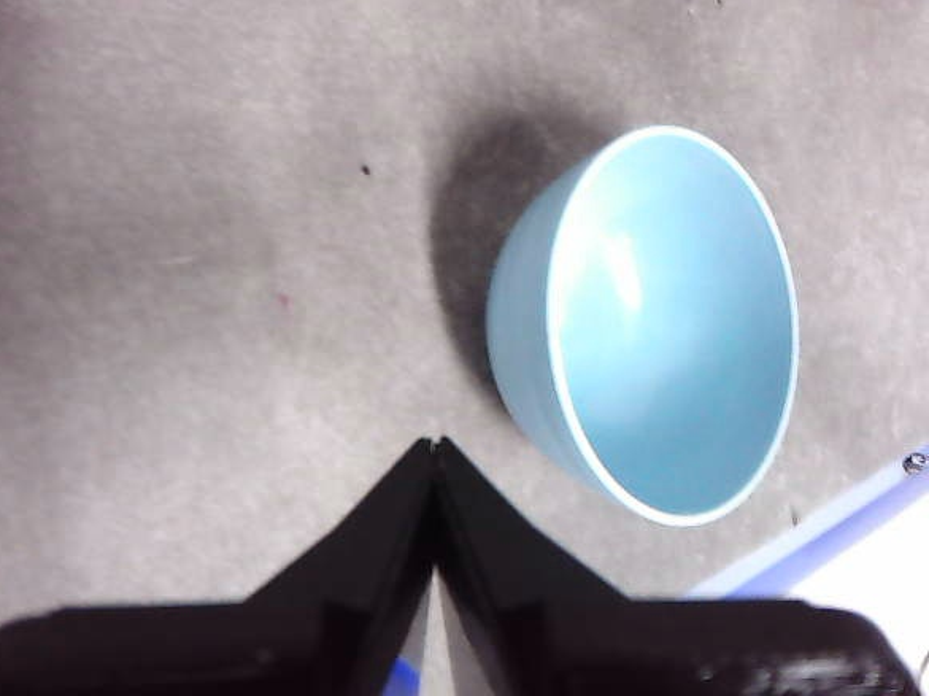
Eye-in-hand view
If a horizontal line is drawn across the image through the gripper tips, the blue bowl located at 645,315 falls above it.
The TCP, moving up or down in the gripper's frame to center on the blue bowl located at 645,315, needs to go 28 millimetres down.
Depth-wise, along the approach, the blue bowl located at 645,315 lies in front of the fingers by 161 millimetres.
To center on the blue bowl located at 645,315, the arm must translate right.
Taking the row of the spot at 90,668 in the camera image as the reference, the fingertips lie above it.
